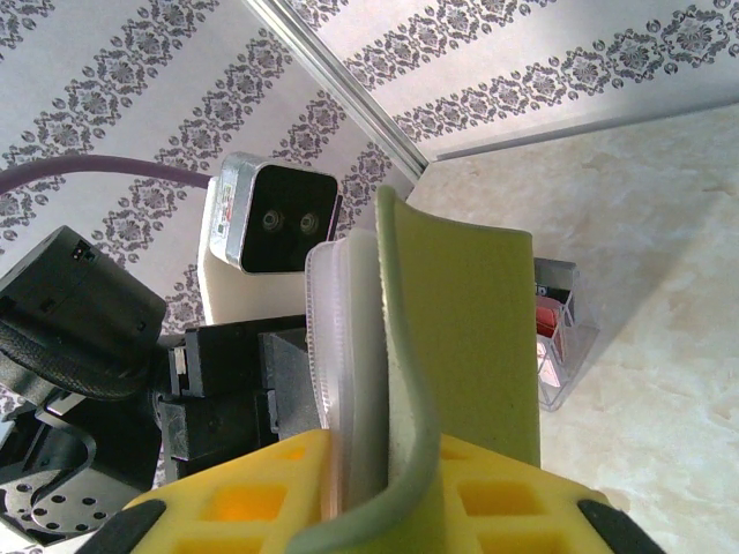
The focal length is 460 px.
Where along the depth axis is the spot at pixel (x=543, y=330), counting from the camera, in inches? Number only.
16.4
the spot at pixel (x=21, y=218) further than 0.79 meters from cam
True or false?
false
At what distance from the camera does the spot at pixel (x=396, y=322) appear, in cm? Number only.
8.4
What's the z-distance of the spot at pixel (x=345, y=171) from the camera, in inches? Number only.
33.8
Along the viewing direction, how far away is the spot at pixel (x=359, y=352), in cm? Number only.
8.9
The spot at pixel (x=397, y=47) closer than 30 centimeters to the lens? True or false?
false
